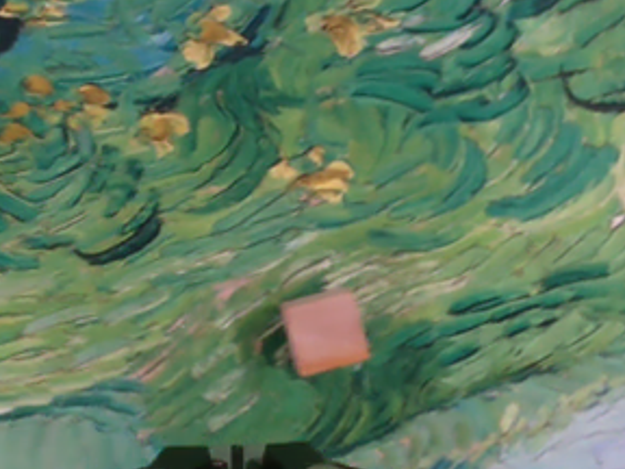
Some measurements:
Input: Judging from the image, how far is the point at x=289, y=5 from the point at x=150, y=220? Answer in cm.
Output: Approximately 11.7cm
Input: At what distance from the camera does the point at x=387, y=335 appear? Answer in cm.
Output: Approximately 45.3cm
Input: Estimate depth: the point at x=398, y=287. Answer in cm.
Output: Approximately 45.3cm
